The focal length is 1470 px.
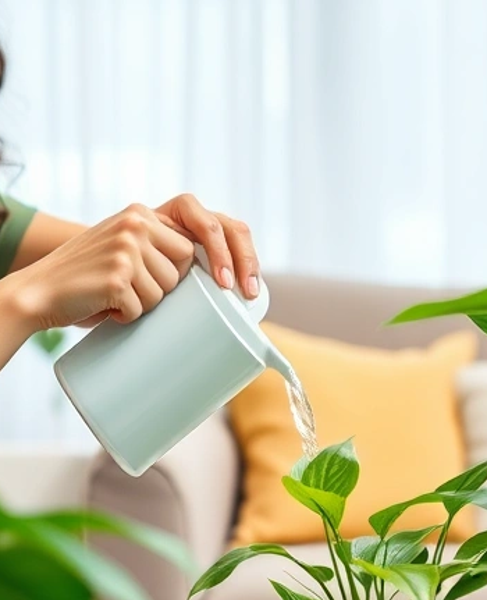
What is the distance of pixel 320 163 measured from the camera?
137 inches

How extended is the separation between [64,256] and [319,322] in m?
1.65

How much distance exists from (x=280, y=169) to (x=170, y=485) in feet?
4.88

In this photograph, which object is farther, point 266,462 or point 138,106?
point 138,106

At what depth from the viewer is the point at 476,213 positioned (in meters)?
3.43

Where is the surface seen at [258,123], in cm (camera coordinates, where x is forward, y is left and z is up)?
(350, -3, 42)

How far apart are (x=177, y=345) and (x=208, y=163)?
2407mm

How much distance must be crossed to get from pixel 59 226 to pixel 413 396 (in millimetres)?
984

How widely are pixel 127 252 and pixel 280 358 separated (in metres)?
0.15

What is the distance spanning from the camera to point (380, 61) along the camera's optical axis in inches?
137

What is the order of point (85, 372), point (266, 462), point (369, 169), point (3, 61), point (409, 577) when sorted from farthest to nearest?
point (369, 169) > point (266, 462) > point (3, 61) > point (85, 372) > point (409, 577)

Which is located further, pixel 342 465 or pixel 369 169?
pixel 369 169

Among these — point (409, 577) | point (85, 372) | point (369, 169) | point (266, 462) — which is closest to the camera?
point (409, 577)

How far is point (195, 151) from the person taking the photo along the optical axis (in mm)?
3529

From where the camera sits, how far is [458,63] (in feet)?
11.3

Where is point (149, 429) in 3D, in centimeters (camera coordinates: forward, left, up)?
(116, 7, -10)

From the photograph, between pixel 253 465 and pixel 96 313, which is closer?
pixel 96 313

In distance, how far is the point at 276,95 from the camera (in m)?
3.51

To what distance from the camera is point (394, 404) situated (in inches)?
99.0

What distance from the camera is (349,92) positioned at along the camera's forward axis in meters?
3.47

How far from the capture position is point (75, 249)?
119 centimetres

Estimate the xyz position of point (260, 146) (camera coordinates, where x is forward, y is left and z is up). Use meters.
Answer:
(3.49, -0.04, 0.36)

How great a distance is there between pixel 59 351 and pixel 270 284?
60 centimetres
